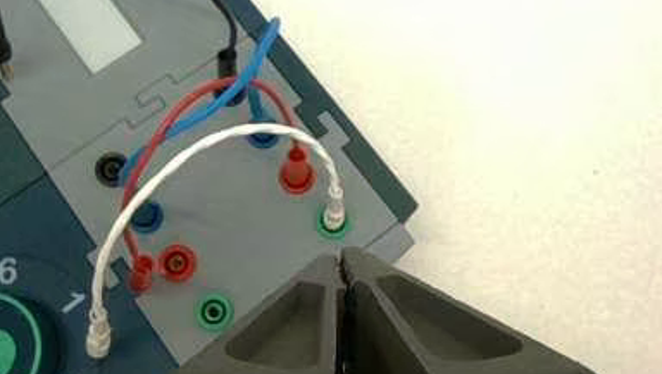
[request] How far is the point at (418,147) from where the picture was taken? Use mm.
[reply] Somewhere near 302mm.
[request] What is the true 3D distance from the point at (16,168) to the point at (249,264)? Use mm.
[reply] Approximately 101mm.
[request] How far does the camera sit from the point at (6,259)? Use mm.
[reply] It's roughly 277mm from the lens.
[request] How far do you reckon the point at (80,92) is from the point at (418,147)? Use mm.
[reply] Close to 141mm.
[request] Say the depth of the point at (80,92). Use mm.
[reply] Its depth is about 295mm.
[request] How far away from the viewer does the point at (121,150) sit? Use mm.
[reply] Approximately 290mm.
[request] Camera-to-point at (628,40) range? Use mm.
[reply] It's roughly 319mm from the lens.
